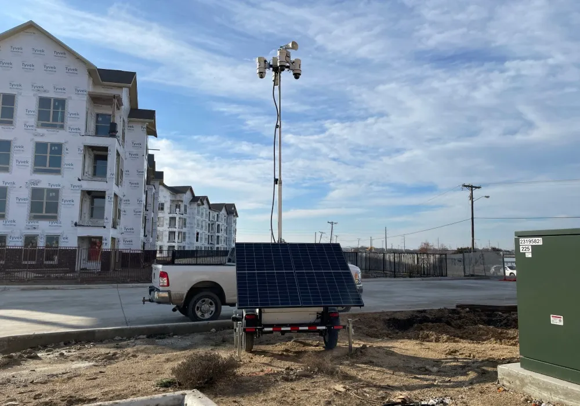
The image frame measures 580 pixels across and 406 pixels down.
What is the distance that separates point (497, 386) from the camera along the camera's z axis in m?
5.31

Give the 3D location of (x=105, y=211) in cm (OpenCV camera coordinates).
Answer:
(-1359, 66, 3225)

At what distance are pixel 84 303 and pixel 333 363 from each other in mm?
11998

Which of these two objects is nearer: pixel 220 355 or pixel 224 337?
pixel 220 355

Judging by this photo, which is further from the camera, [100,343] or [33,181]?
[33,181]

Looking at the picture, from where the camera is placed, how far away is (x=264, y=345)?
8.02 meters

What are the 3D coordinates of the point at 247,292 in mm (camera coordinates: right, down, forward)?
(-670, 1428, 6965)

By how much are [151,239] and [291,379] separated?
158 ft

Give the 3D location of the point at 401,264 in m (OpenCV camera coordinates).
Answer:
(8.69, 4.79, 34.19)

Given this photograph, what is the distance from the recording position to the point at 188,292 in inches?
431

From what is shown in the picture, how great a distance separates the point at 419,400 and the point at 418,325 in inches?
224

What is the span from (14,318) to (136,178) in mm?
29492

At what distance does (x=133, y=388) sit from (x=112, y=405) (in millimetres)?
862

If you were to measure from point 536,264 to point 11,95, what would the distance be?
3473 cm

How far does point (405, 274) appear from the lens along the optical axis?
109 feet

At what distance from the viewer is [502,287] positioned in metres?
24.7

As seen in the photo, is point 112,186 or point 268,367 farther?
point 112,186

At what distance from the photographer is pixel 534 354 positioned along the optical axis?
4.95 metres

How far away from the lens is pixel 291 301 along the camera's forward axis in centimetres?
693

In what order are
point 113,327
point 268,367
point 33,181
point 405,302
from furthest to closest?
point 33,181 → point 405,302 → point 113,327 → point 268,367

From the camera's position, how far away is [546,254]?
4.84 meters

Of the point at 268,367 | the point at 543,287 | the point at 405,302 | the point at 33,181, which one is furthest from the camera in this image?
the point at 33,181

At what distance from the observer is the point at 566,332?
455cm
